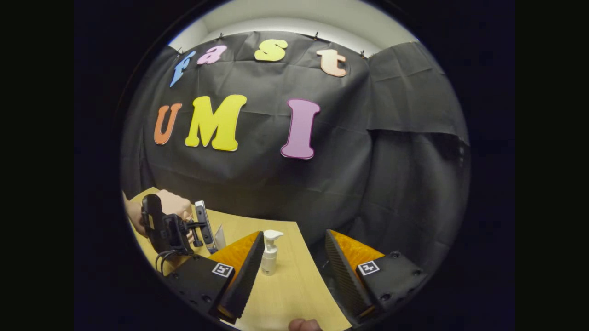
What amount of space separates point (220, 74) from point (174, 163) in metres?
0.64

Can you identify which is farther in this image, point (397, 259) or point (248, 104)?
point (248, 104)

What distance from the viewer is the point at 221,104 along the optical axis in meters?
0.63

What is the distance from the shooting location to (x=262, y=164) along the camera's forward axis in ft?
2.33

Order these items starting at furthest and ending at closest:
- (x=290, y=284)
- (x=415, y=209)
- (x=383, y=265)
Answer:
(x=415, y=209) → (x=290, y=284) → (x=383, y=265)

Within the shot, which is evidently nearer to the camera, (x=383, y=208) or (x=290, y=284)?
(x=290, y=284)

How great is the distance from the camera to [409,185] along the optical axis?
603 mm

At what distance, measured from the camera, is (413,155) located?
0.57 meters

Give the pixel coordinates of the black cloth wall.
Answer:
(276, 184)

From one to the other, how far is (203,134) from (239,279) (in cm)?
79.1

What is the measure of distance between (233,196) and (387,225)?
0.87 metres

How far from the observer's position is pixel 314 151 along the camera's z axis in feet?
2.47

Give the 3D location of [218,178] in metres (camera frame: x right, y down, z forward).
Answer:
(-0.362, -0.005, 0.701)

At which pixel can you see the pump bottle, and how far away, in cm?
(269, 253), 34.5 cm

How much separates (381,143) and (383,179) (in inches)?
9.61

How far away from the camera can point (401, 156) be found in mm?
653

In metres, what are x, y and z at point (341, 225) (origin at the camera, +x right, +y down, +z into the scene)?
(0.327, 0.341, 0.899)

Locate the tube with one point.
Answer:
[220, 237]

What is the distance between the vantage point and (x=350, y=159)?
2.662 ft

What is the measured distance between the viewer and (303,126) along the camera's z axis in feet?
2.28
